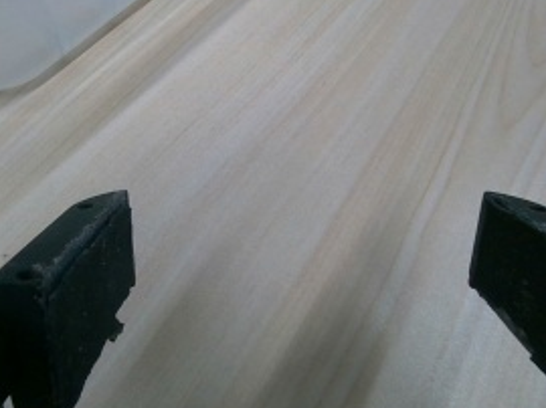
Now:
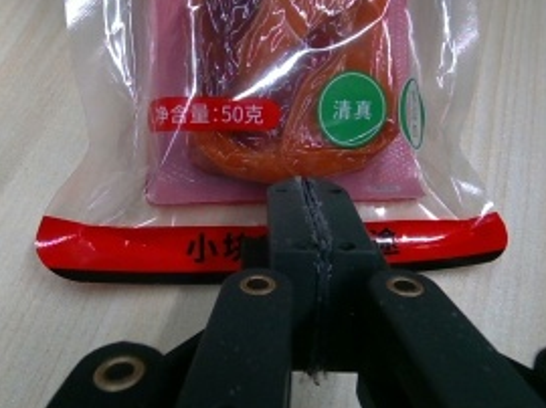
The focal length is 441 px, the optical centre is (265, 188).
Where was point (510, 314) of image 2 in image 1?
out of view
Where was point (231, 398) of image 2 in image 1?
on the gripper
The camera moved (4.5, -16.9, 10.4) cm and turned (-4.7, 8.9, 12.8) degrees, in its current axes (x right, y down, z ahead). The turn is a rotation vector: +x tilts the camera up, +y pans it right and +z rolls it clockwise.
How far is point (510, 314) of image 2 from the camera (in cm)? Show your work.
In image 1: out of view, so can't triangulate
Depth ≈ 11.4 cm
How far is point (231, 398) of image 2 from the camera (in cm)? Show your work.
In image 1: it moves with the camera, so can't triangulate
Depth ≈ 4.5 cm
